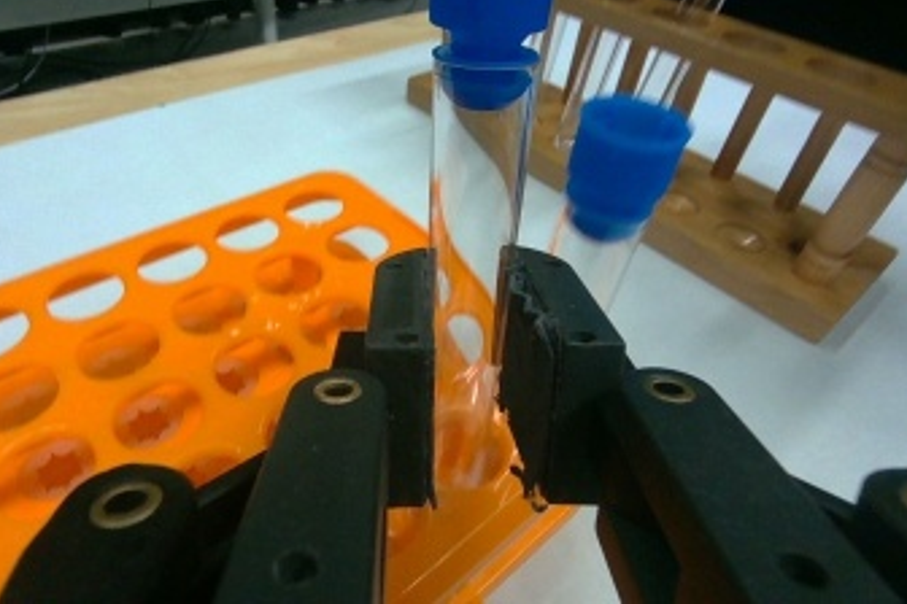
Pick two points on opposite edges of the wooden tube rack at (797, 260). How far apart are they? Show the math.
True size ≈ 9.3 cm
Edge pixels: (702, 276), (780, 35)
Apparent size = √((780 - 702)² + (276 - 35)²) = 253 px
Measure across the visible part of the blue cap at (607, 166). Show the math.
True size ≈ 1.4 cm
Edge pixels: (571, 155), (667, 184)
Apparent size = √((667 - 571)² + (184 - 155)²) = 100 px
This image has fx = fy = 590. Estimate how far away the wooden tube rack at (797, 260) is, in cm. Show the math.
Distance from the camera = focal length × true size / apparent size = 590 × 9.3 / 253 = 21.7 cm
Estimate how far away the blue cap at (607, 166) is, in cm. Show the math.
Distance from the camera = focal length × true size / apparent size = 590 × 1.4 / 100 = 8.3 cm
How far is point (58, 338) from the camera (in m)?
0.14
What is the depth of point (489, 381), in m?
0.09
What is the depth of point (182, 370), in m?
0.13
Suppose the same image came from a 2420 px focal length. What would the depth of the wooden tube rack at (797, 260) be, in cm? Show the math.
Distance from the camera = focal length × true size / apparent size = 2420 × 9.3 / 253 = 89.0 cm
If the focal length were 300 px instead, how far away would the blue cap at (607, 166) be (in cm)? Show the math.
Distance from the camera = focal length × true size / apparent size = 300 × 1.4 / 100 = 4.2 cm
